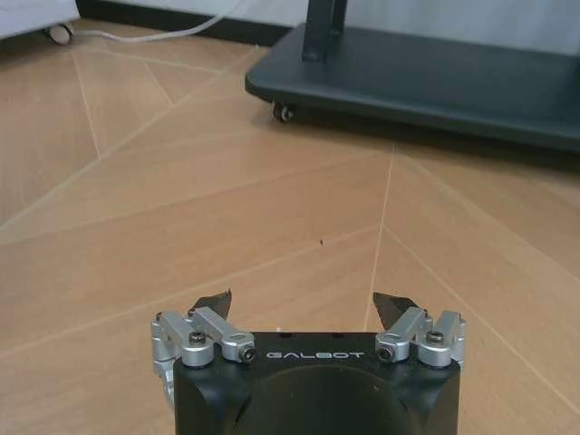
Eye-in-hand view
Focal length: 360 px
Prompt: What's the as-the-crow-flies distance from the spot at pixel [556, 205] to the spot at pixel [445, 285], in cm? Tell me briefly.
Response: Estimated: 24.9 centimeters.

Prompt: Find the real distance, not the image one, between the spot at pixel [374, 121] and the spot at pixel [393, 51]. Use cm. Tell me briefly.
Response: Just about 17.4 centimeters.

Prompt: As seen in the photo, which lies farther from the camera: the spot at pixel [564, 193] or the spot at pixel [111, 38]? Tell me briefly.
Response: The spot at pixel [111, 38], I'd say.

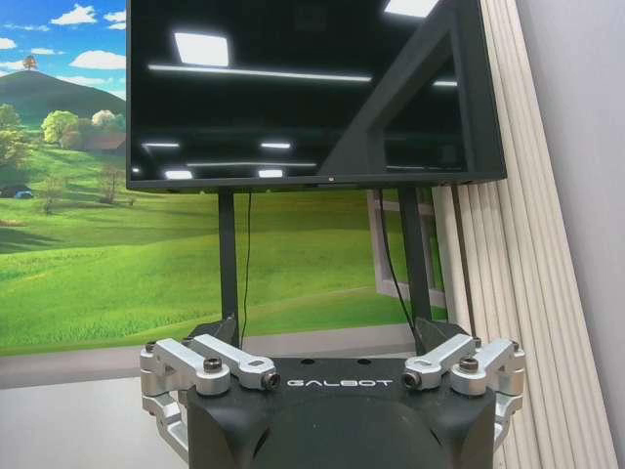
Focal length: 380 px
Prompt: What's the as-the-crow-flies distance from the spot at pixel [520, 193] to the spot at pixel [358, 252], in cm? Tell me briefly.
Response: Estimated: 49.4 centimeters.

Prompt: Find the real distance, not the image one, between the spot at pixel [588, 400] and the spot at pixel [54, 65]. Use cm. Tell me briefly.
Response: Just about 181.6 centimeters.

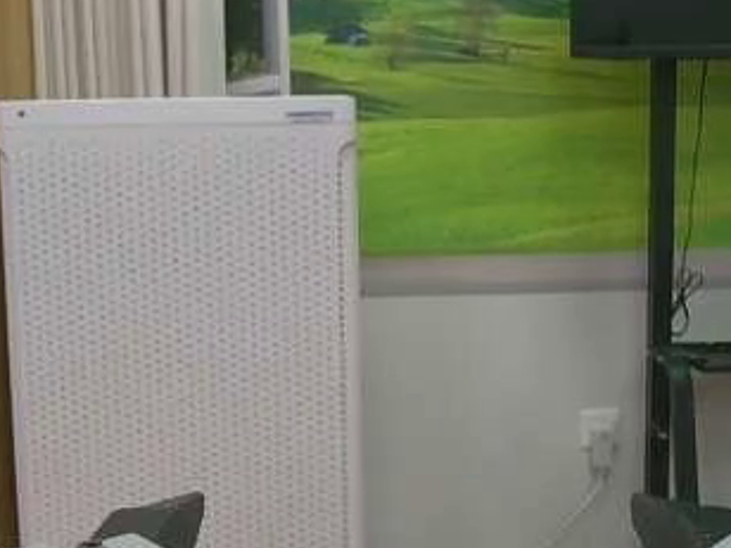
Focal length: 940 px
Prompt: What's the as-the-crow-flies distance from the spot at pixel [618, 181] to the spot at pixel [385, 236], in cm? Tell me briefly.
Response: Estimated: 50.2 centimeters.

Prompt: Find the real distance, not the image one, between the spot at pixel [625, 297] and the spot at pixel [713, 48]. Use cm. Tell me briefly.
Response: Just about 55.0 centimeters.

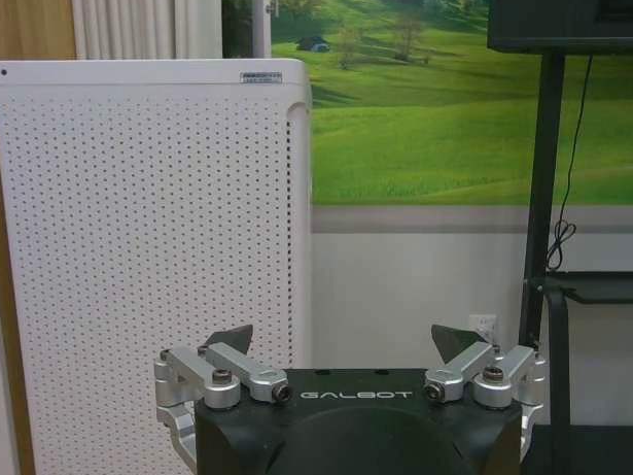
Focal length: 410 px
Prompt: What's the as-the-crow-flies distance from the spot at pixel [28, 202] to the spot at pixel [348, 33], in cm? Tell me briefly.
Response: Estimated: 90.2 centimeters.

Prompt: Find the real distance, not the image one, between the spot at pixel [410, 5] and the spot at pixel [630, 290]. Use cm. Tell me briefly.
Response: Just about 94.3 centimeters.

